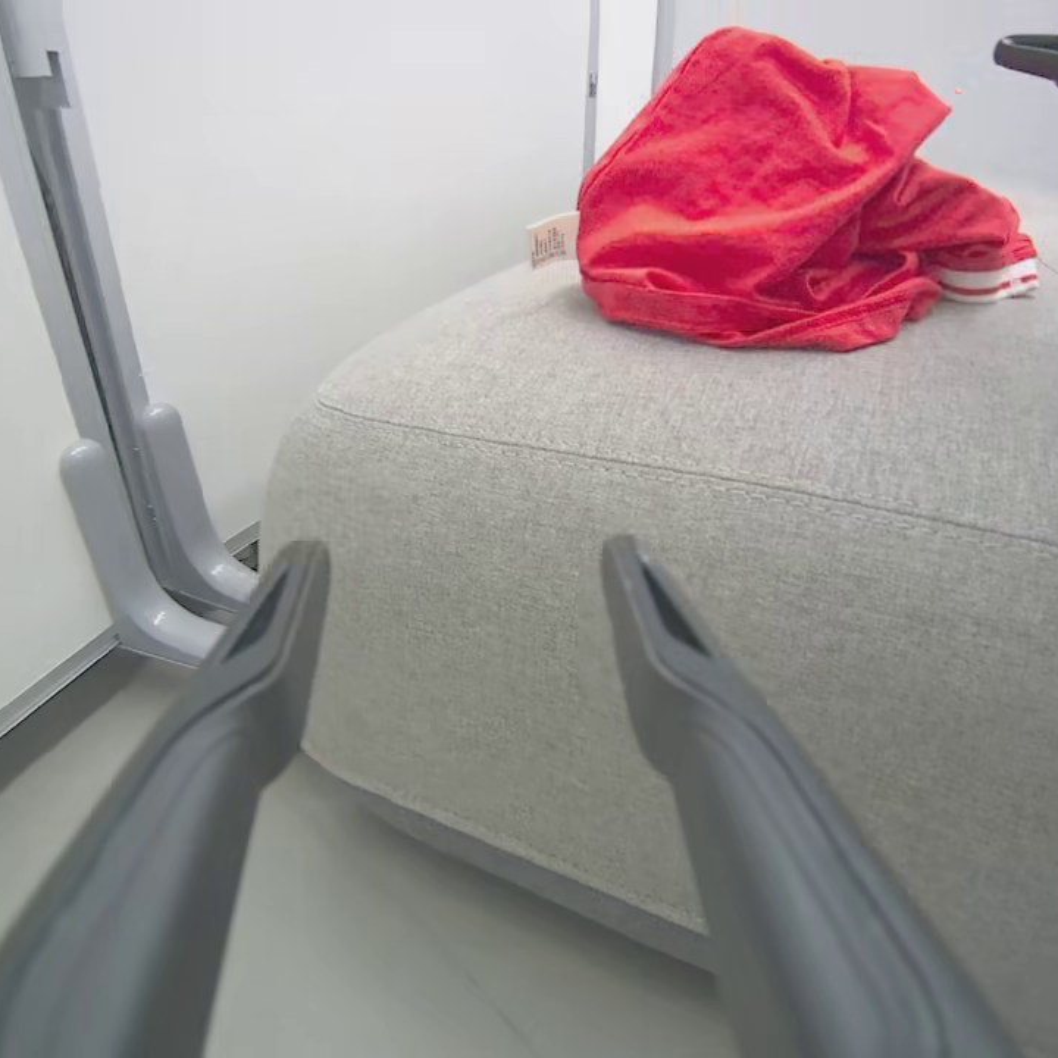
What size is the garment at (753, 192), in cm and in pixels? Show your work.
Real size ≈ 21.5 cm
Edge pixels: (603, 156), (1033, 260)
Size in the image = √((1033 − 603)² + (260 − 156)²) = 442 px
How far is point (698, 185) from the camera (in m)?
0.334
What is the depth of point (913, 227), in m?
0.322
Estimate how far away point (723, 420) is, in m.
0.286
